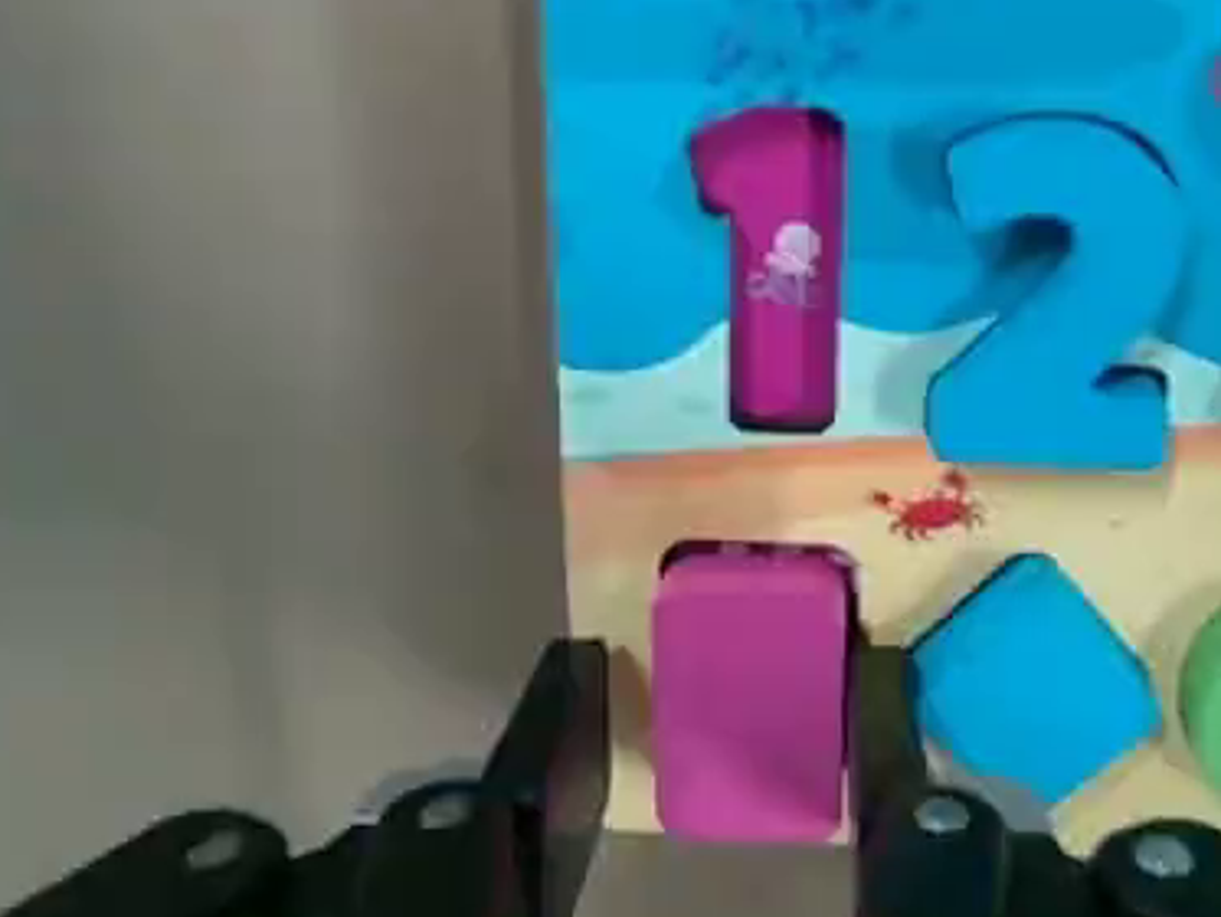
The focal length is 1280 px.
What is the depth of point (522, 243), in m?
0.146
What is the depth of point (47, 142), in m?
0.145
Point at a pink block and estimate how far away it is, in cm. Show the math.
Position in the image: (747, 623)
Edge pixels: (751, 551), (751, 840)
Span in the image = 840 - 551 = 289 px
Actual span ≈ 3.3 cm
Depth = focal length · actual span / span in the image = 1280 · 3.3 / 289 = 14.6 cm
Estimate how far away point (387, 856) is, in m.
0.102
